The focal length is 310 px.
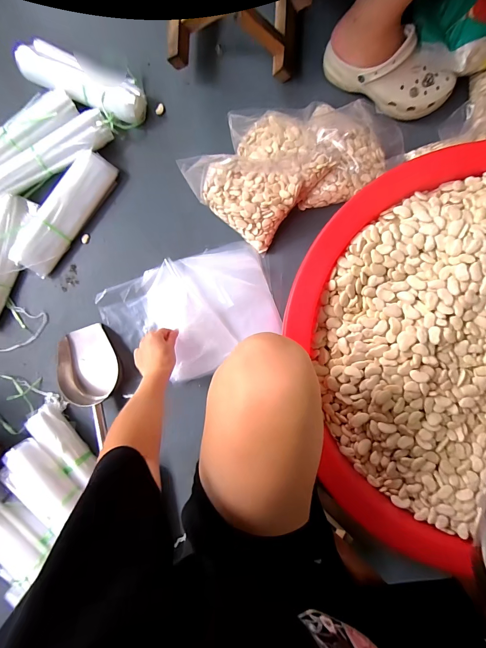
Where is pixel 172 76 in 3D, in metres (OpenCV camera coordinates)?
(-0.155, -0.544, 0.682)

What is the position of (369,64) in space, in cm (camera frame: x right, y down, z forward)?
(23.9, -49.2, 58.8)

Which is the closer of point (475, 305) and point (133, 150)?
point (475, 305)

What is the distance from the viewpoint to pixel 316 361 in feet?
1.500

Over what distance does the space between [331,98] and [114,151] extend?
1.576 ft

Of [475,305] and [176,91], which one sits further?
[176,91]

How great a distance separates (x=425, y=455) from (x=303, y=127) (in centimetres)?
60.3

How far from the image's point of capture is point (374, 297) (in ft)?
1.430

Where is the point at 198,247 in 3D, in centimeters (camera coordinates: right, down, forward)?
(-10.2, -17.6, 71.3)

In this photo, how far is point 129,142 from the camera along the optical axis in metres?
0.683

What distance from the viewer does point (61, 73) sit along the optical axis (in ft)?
2.084

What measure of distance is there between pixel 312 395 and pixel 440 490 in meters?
0.308

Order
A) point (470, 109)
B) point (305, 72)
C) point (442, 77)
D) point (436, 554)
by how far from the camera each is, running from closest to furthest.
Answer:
point (436, 554) → point (470, 109) → point (442, 77) → point (305, 72)

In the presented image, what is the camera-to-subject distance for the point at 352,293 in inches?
17.29

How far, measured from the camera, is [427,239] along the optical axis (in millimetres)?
418

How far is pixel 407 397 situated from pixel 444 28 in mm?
686

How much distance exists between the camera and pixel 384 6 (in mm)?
524

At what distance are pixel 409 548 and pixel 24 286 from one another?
2.773 ft

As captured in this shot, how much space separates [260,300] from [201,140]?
0.382 meters

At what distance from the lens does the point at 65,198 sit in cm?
63.0

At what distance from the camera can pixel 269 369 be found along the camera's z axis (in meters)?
0.258

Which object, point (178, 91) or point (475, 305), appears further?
point (178, 91)

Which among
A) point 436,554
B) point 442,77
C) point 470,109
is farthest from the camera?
point 442,77
